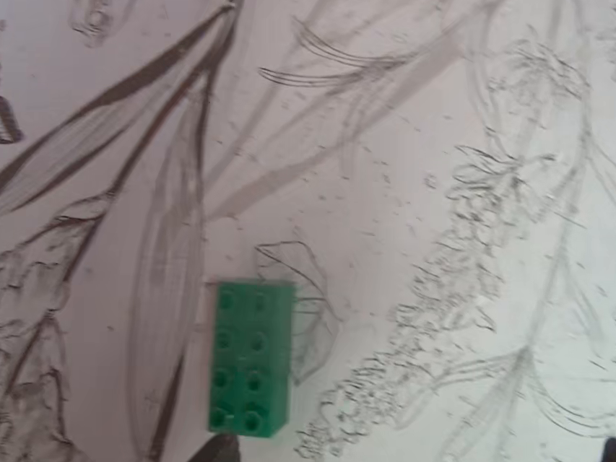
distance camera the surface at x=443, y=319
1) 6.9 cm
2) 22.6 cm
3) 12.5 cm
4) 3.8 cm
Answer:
2
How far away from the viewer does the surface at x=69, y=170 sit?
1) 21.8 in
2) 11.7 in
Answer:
2
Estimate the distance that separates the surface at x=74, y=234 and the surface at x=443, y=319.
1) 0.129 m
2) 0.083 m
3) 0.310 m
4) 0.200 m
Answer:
4
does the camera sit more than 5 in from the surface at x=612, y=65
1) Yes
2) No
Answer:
1
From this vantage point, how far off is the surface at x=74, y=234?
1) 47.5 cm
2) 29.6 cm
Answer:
2
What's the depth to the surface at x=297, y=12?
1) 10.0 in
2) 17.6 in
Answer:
1
